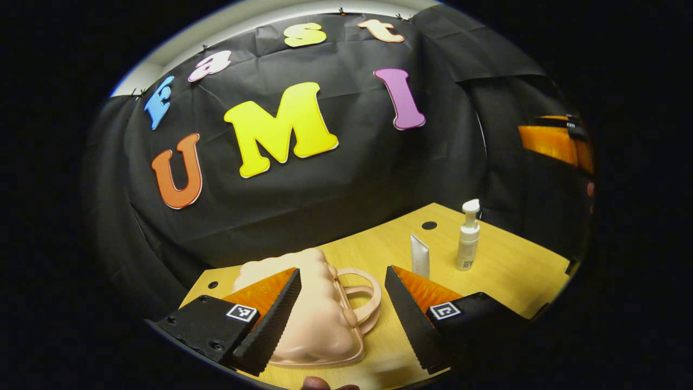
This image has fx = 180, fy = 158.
What's the additional depth of the spot at pixel (463, 96) compared with the spot at pixel (423, 298) in cm? Round it. Reply in plain English. The spot at pixel (463, 96) is 50 cm farther back.
Camera distance of the spot at pixel (396, 192) in cm? Round it. Reply in plain English. Looks like 63 cm.
I need to know which is nearer the camera, the spot at pixel (462, 127) or the spot at pixel (257, 97). Reply in plain English. The spot at pixel (257, 97) sits closer.
Estimate the extra distance from the camera to the spot at pixel (257, 203) compared with the spot at pixel (414, 299). Measure in cm. Round it. Reply in plain English. My estimate is 46 cm.
Now find how far the spot at pixel (396, 192) is from the spot at pixel (414, 299). Measure in cm. Round it. Reply in plain English. My estimate is 58 cm.
Now find how far the spot at pixel (257, 203) is from the spot at pixel (257, 97). Measure in cm. Round it. Reply in plain English. Roughly 43 cm in a straight line.
Report the point-to-point distance between the spot at pixel (423, 298) and the spot at pixel (463, 96). Measure in cm. Round it. Reply in plain English. I get 100 cm.
